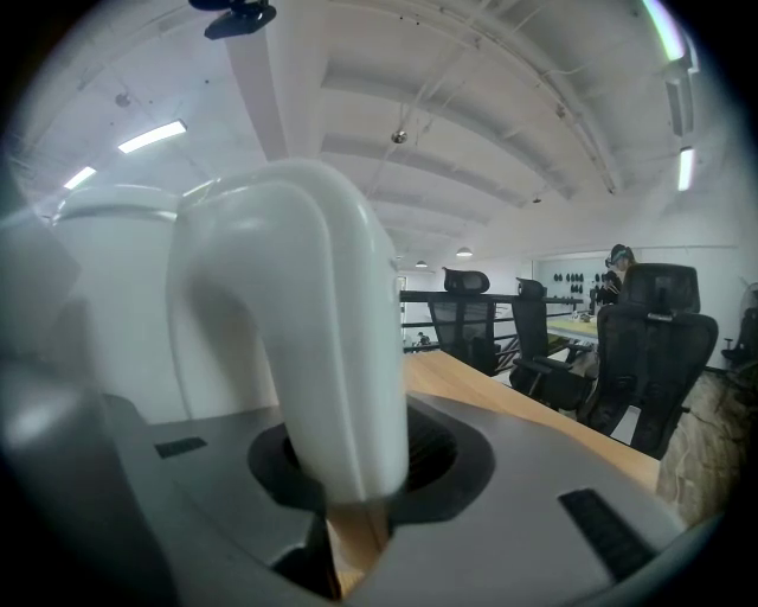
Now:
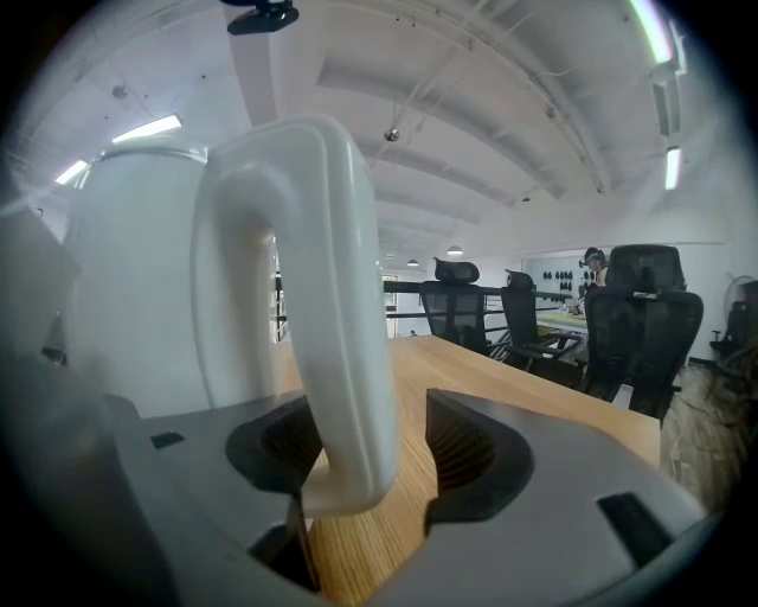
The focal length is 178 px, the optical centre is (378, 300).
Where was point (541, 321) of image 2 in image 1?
[552, 330]
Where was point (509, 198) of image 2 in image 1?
[520, 199]
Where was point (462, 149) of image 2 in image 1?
[471, 150]
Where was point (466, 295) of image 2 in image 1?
[475, 303]
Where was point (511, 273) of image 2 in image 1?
[522, 281]
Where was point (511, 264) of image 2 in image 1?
[522, 267]
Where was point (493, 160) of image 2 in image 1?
[503, 161]
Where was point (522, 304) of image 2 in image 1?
[533, 313]
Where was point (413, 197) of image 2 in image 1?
[422, 198]
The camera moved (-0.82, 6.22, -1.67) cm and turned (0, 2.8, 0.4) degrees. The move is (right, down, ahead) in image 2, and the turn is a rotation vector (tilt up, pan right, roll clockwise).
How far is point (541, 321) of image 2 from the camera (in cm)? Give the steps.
In image 1: (552, 330)
Lens distortion: too large to triangulate
Depth ≈ 135.8 cm
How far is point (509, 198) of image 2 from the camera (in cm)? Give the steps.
In image 1: (520, 199)
Lens distortion: too large to triangulate
Depth ≈ 399.8 cm
